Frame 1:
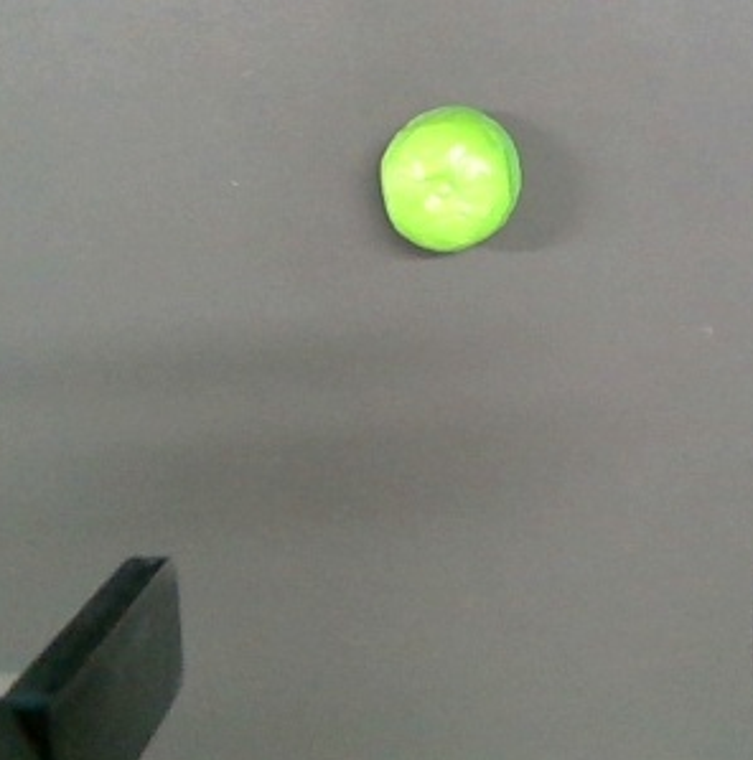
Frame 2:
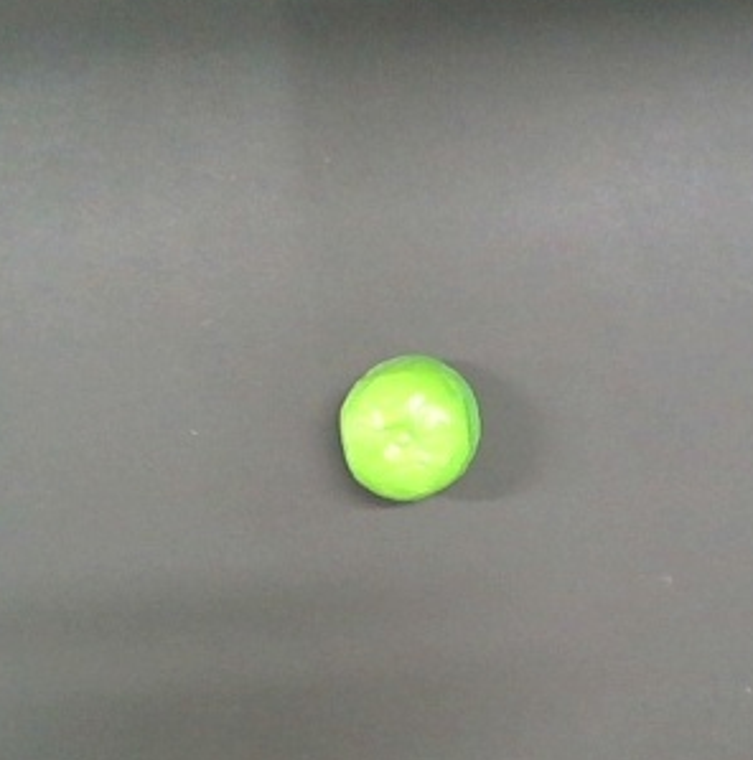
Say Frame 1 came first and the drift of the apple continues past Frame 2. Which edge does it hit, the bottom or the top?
the bottom
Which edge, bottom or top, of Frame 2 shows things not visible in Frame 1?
top
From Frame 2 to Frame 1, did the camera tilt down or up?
down
